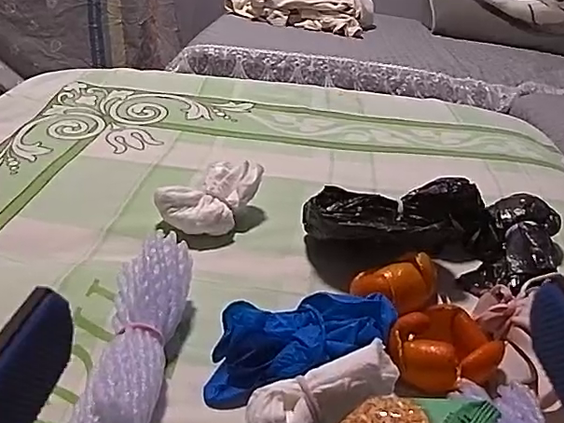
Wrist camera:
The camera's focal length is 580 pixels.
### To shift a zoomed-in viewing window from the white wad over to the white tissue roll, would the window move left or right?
Right.

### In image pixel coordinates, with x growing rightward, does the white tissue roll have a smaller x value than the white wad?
No.

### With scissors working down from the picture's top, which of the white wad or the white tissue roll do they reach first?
The white wad.

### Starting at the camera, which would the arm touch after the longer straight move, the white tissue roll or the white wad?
The white wad.

